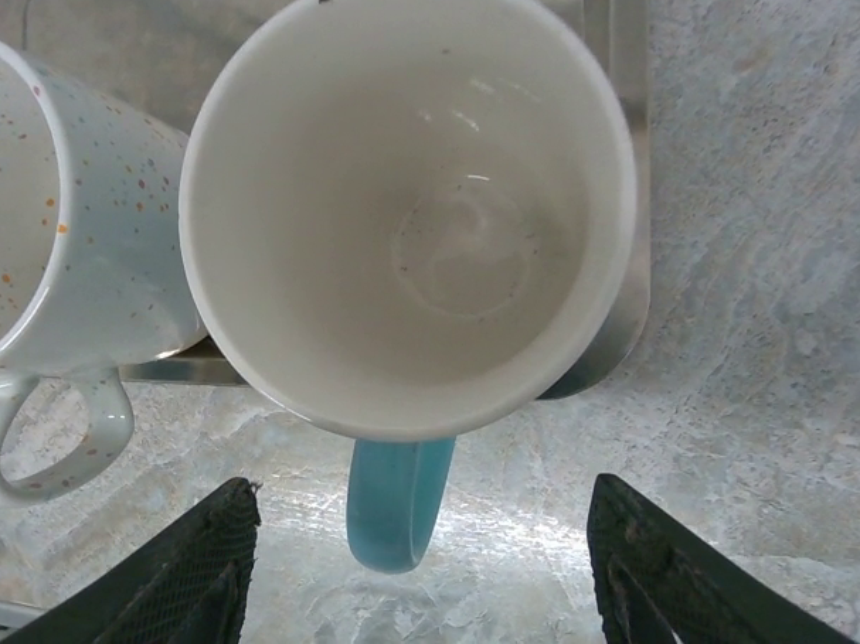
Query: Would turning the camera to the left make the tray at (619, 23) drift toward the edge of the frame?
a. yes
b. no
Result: a
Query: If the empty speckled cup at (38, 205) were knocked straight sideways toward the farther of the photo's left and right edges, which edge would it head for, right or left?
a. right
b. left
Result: a
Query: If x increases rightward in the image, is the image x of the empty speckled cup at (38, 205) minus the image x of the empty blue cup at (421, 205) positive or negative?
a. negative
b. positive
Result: a
